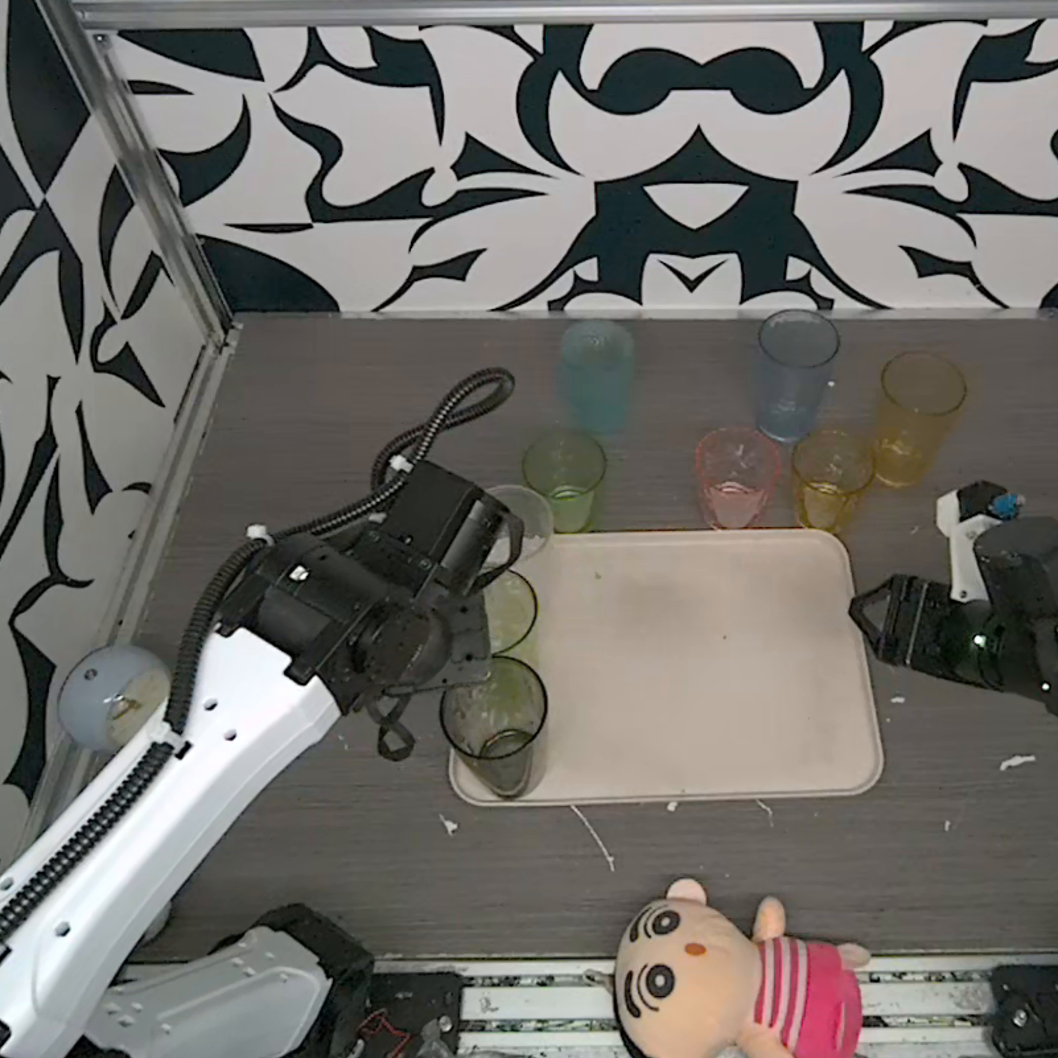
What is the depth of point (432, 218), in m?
1.177
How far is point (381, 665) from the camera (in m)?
0.516
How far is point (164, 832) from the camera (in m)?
0.426
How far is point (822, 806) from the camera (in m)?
0.871
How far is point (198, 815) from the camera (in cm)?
43.7
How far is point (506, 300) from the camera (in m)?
1.263
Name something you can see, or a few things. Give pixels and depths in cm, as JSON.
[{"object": "short green plastic cup", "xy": [567, 469], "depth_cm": 104.6}, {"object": "teal plastic cup", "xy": [596, 353], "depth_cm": 110.1}, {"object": "dark grey plastic cup", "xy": [495, 725], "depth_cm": 87.5}, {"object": "pink plastic cup", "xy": [737, 469], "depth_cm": 98.7}, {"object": "beige plastic tray", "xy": [680, 669], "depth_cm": 94.8}, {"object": "tall yellow plastic cup", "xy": [921, 391], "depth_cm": 98.9}]
